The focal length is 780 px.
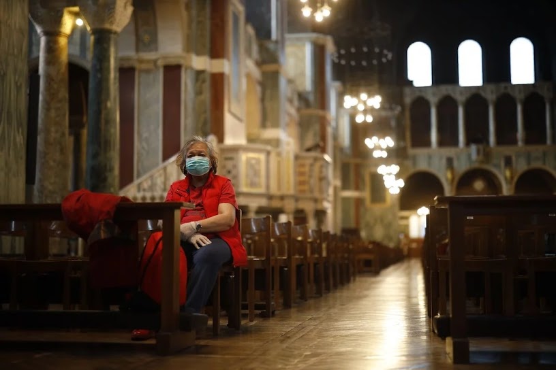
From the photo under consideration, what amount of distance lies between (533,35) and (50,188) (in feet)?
104

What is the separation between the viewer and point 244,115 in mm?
18766

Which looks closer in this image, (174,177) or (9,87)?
(9,87)

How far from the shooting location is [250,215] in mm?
16766

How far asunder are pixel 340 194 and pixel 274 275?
2923 cm

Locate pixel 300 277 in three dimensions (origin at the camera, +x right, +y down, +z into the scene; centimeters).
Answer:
(31, 127, 1065)

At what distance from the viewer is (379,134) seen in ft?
120

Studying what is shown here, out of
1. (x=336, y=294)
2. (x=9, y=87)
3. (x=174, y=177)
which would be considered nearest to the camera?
(x=9, y=87)

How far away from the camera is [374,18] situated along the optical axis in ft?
123

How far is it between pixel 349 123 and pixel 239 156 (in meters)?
22.5

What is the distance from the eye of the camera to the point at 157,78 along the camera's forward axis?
16.7 metres

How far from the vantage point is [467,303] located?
986cm

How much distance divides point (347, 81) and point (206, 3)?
19833 millimetres

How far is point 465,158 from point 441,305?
3245 centimetres

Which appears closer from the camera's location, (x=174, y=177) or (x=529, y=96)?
(x=174, y=177)

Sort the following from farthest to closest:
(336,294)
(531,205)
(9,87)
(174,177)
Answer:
(174,177)
(336,294)
(9,87)
(531,205)

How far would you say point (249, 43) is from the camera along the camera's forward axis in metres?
21.0

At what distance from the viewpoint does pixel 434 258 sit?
6621mm

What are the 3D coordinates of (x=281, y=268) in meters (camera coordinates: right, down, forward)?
(0.04, 0.97, 9.12)

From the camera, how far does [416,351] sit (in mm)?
4812

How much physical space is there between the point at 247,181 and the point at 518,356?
11908mm

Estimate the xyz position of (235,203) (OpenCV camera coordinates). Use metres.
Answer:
(-0.30, 0.13, 5.59)

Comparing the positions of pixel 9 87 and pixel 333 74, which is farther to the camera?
pixel 333 74
